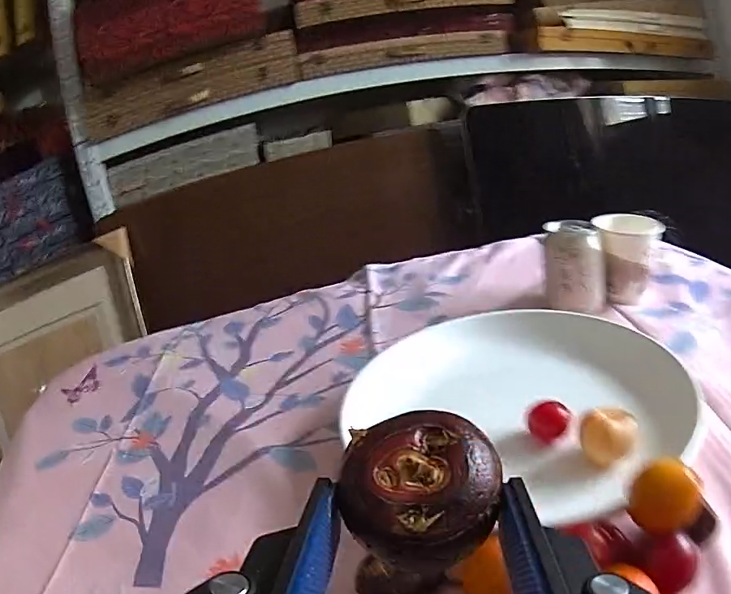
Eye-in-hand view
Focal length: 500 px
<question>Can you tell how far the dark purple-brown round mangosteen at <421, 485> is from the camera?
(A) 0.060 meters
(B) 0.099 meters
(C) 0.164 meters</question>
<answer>B</answer>
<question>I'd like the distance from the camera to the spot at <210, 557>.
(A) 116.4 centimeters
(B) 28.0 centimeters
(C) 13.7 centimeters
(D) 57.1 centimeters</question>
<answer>B</answer>
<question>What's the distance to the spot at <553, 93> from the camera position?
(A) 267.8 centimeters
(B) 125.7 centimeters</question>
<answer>B</answer>
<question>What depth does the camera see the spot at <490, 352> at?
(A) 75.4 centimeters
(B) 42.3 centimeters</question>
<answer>B</answer>
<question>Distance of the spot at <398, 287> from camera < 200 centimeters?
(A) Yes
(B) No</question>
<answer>A</answer>
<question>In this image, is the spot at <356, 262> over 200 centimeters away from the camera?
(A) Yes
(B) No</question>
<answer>B</answer>
